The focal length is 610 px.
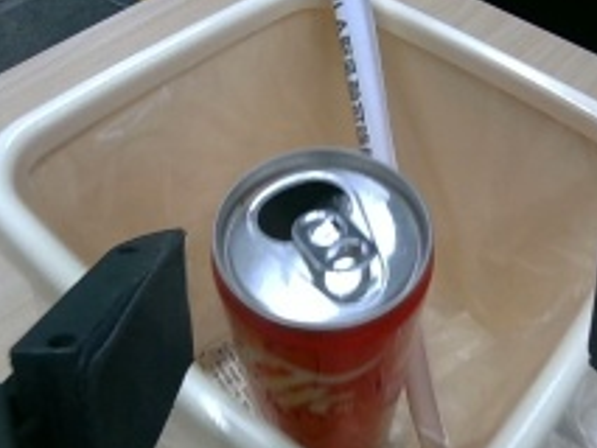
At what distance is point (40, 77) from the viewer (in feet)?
1.384

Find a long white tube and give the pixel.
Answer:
(357,71)

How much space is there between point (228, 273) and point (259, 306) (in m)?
0.012

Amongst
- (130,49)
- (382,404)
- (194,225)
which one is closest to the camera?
(382,404)

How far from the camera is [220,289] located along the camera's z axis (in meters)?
0.149

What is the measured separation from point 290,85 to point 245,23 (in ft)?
0.137

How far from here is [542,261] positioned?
242 millimetres

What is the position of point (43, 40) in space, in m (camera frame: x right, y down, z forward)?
(-0.589, -0.427, 1.465)

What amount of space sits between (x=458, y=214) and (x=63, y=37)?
142.3 centimetres

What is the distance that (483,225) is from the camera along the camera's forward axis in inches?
10.13

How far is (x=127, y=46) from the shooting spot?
1.455 ft

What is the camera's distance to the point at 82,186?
0.653 ft

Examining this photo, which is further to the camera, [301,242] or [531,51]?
[531,51]

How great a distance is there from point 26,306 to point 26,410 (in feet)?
0.878

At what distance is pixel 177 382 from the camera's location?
0.095m

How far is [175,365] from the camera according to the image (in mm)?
93

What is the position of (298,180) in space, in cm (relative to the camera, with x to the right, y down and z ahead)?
(0.0, -1.2, 16.3)

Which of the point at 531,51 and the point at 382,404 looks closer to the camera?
the point at 382,404

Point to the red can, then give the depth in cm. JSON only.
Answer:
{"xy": [323, 312], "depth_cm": 14.1}
